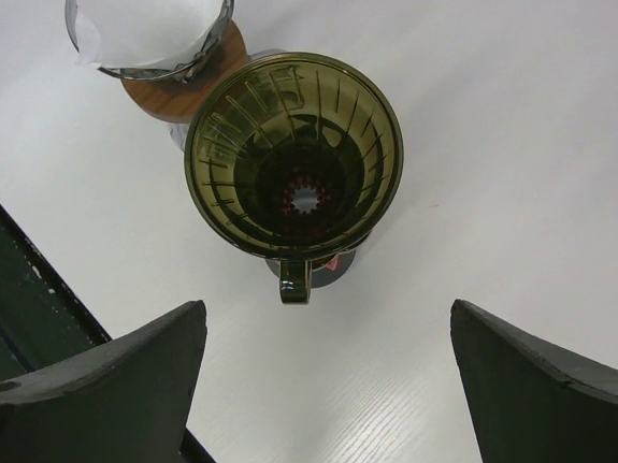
I'm about to grab the olive-green translucent ribbed dripper. How wide is it? Approximately 10.4 cm.
Depth of the olive-green translucent ribbed dripper from the viewer? About 26.6 cm from the camera.
